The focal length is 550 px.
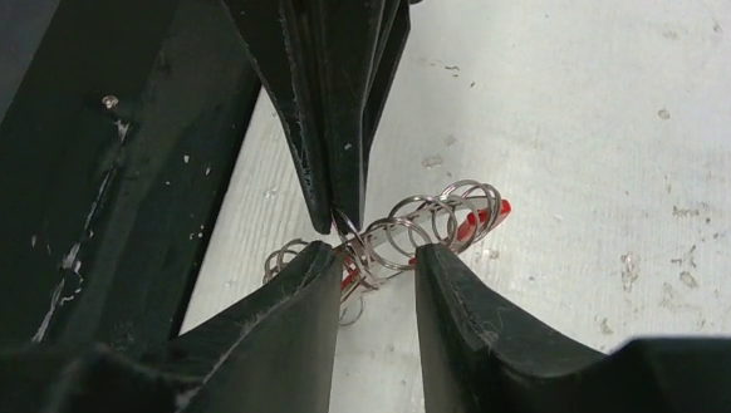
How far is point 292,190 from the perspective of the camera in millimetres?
307

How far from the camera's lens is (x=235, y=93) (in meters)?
0.324

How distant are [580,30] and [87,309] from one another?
0.329m

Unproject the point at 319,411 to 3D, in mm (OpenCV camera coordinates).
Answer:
(-10, 45, 122)

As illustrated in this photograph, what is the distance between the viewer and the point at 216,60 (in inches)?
12.97

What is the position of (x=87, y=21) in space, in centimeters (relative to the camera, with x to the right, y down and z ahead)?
(-17.1, -11.4, 33.6)

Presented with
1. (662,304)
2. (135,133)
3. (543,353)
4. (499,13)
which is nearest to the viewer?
(543,353)

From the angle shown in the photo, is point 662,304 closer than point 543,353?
No

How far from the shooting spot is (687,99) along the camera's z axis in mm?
322

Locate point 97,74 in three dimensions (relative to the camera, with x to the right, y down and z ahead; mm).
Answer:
(-159, -78, 326)

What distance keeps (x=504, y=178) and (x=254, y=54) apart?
202mm

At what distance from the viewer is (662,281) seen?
291 millimetres

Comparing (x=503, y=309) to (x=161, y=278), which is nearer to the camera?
(x=503, y=309)

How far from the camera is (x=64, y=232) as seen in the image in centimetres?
29.9

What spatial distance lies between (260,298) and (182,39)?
0.901ft

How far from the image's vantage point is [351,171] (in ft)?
0.511

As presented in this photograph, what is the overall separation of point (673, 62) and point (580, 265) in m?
0.149

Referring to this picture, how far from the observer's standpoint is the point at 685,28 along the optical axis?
1.106 ft

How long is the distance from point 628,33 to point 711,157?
0.093 m

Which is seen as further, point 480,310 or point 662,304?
point 662,304

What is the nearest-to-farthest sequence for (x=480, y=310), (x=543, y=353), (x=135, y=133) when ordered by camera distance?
(x=543, y=353)
(x=480, y=310)
(x=135, y=133)

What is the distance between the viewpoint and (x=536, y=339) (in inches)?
3.14

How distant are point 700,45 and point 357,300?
10.55 inches
